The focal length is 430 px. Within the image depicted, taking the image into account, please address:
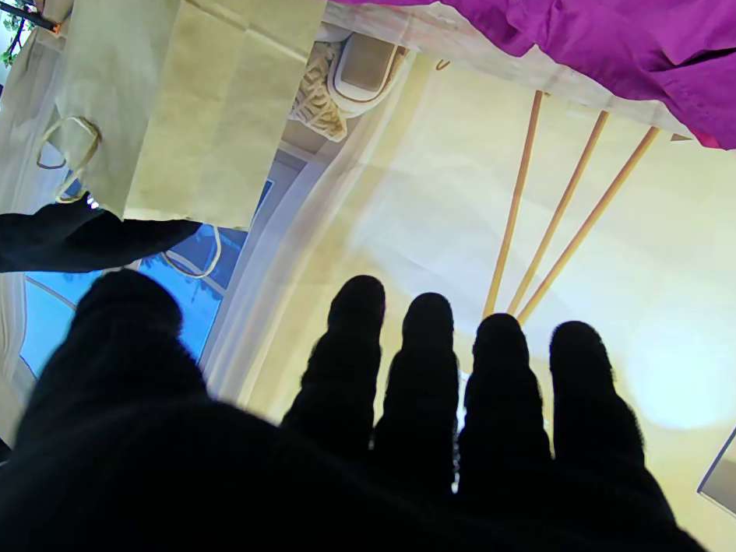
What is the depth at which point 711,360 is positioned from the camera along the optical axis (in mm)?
495

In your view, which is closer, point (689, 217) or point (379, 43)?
point (689, 217)

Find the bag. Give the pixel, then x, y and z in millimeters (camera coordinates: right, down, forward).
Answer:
[189, 106], at (-126, -121, 310)

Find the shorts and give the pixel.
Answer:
[641, 67]

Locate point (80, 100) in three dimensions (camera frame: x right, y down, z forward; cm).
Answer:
(-23.9, -14.6, 36.7)

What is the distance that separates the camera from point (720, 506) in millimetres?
495

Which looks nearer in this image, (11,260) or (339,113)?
(11,260)

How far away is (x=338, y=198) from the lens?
71.0 cm

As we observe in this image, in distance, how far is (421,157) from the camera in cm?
68.0

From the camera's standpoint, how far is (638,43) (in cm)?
27.8

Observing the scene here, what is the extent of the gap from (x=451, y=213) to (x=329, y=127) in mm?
257

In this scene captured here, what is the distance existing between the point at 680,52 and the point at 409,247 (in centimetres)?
44.9

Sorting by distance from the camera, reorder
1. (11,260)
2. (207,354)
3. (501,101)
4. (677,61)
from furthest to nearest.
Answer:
1. (207,354)
2. (501,101)
3. (11,260)
4. (677,61)

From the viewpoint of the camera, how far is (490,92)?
63.5 centimetres

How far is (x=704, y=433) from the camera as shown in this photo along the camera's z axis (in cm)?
50.2

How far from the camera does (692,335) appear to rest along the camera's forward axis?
19.91 inches

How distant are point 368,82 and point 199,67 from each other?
1.503 feet

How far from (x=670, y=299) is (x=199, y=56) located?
0.578 m

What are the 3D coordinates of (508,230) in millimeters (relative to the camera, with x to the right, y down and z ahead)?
(212, -68, 626)
